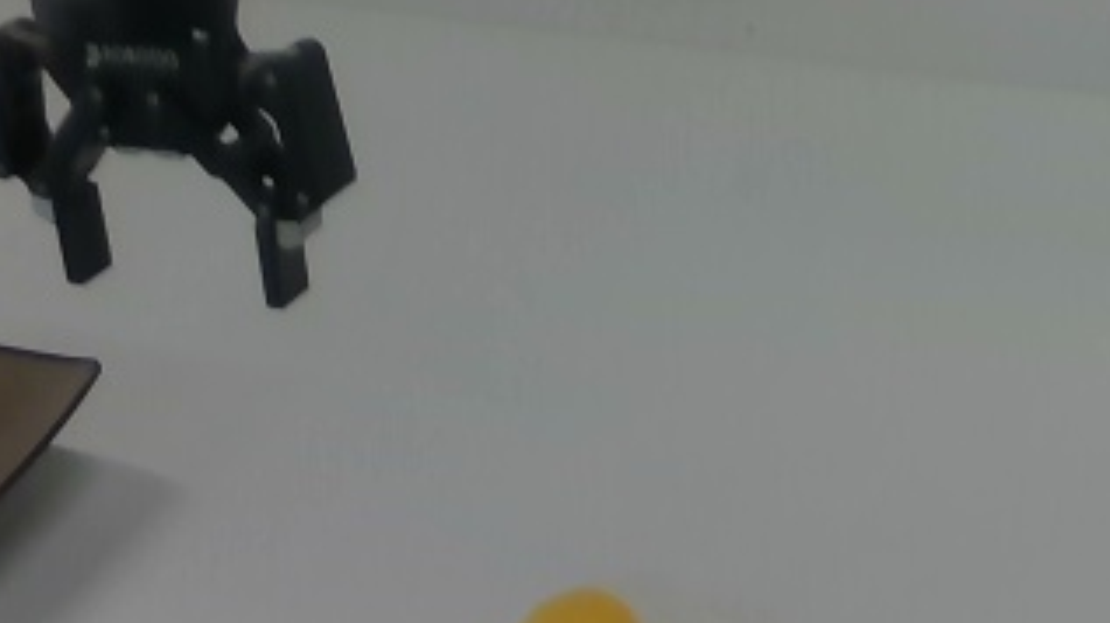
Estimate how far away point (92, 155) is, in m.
0.844
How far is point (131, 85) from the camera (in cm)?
79.8
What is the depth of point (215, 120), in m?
0.795
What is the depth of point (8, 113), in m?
0.825
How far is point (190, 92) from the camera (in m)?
0.789
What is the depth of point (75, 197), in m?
0.840
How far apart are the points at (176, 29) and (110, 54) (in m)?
0.043
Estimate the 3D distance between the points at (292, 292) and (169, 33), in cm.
11.3
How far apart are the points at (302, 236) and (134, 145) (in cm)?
7.2
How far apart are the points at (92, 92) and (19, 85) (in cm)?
4.2
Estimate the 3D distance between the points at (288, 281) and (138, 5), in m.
0.124
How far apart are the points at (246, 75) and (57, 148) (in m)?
0.089
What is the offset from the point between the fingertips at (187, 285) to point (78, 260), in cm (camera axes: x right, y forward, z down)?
-4.4, 0.4, -1.0
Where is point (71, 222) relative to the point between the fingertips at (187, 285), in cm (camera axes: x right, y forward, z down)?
-4.5, -0.3, -2.5
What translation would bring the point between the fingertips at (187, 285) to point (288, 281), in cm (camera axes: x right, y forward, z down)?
4.6, -2.8, -0.3
